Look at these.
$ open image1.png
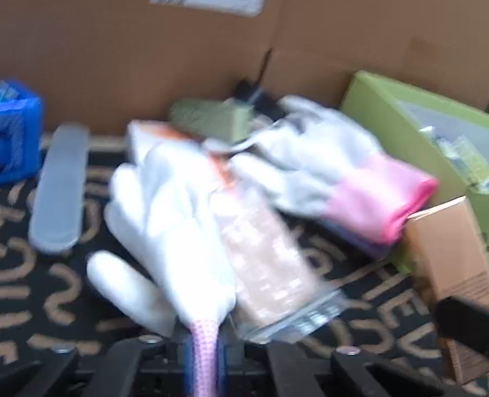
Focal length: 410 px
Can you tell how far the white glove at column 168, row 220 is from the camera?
about 0.18 m
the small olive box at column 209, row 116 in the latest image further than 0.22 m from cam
yes
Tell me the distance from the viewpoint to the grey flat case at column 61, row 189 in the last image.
about 0.23 m
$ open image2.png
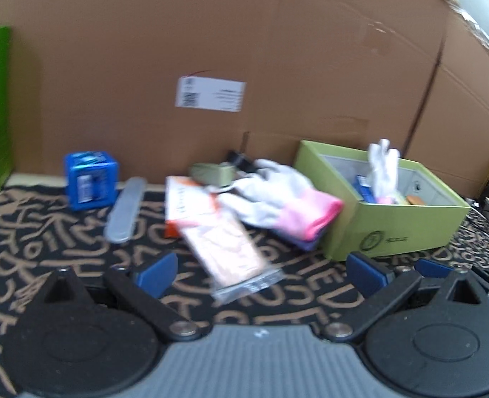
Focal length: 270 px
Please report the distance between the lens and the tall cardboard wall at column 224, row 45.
about 0.28 m
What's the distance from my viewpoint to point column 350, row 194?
about 0.27 m
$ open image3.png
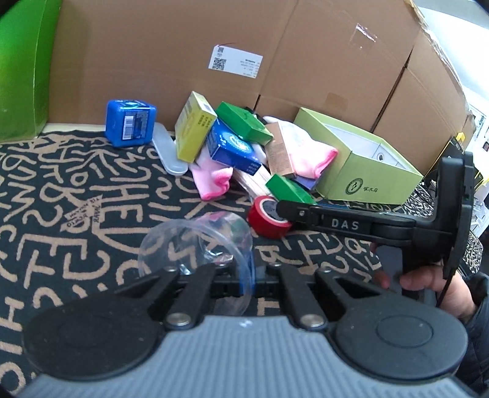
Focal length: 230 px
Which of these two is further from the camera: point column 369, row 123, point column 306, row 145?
point column 369, row 123
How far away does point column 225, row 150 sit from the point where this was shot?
about 0.22 m
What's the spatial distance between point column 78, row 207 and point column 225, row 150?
about 0.16 m
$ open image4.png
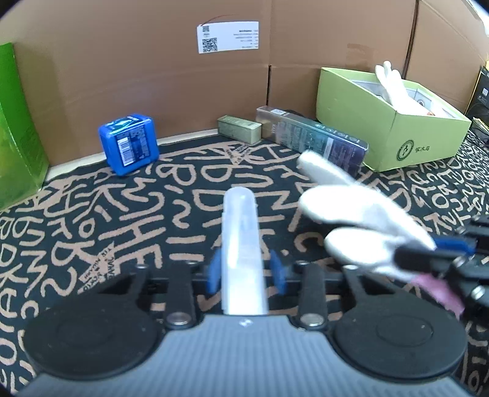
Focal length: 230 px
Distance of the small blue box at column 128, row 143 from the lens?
about 0.22 m
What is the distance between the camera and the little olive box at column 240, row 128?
about 0.29 m
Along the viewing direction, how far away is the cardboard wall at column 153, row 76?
about 0.24 m
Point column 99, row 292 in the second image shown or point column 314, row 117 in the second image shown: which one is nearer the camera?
point column 99, row 292 in the second image shown
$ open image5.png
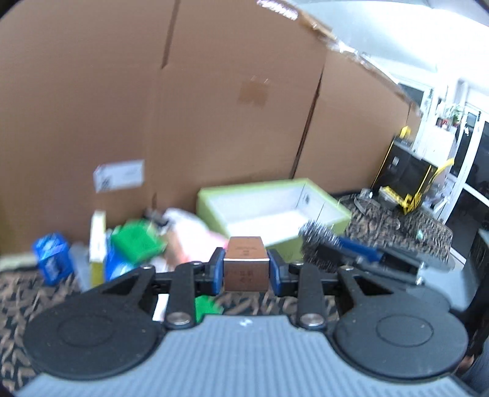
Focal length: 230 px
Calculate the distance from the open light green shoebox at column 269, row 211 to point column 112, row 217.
about 0.35 m
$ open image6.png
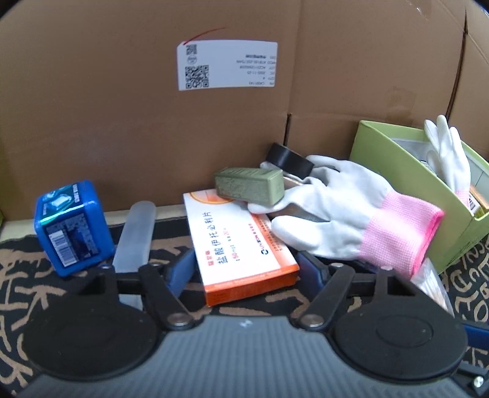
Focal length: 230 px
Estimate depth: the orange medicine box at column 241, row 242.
about 0.16 m
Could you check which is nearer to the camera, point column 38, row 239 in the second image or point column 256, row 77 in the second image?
point column 38, row 239 in the second image
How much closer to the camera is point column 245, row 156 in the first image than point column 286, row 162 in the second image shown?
0.13 m
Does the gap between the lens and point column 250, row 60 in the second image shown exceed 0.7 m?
no
